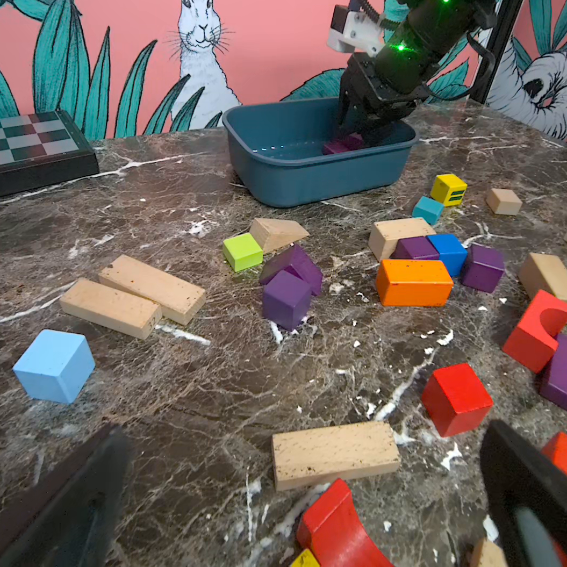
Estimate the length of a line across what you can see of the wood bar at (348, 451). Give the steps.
True span ~ 7.4 cm
Edges: (273, 463), (395, 444)
Apparent span = sqrt((395 - 273)**2 + (463 - 444)**2) = 123 px
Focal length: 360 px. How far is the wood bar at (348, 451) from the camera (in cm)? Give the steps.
Distance = focal length * true span / apparent span = 360 * 7.4 / 123 = 21.7 cm
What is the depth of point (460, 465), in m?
0.227
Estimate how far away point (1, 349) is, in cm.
25.8
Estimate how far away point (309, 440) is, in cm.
21.6
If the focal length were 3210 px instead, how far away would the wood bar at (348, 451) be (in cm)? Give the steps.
Distance = focal length * true span / apparent span = 3210 * 7.4 / 123 = 193.1 cm
